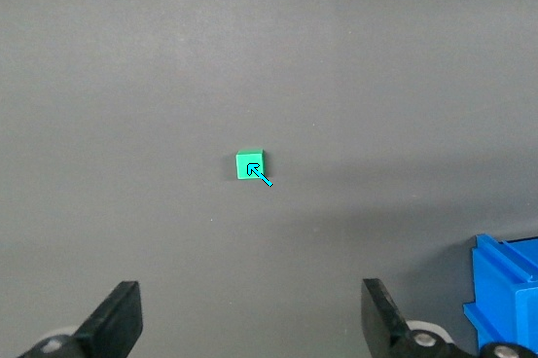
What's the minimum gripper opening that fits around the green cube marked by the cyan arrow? 3.8 cm
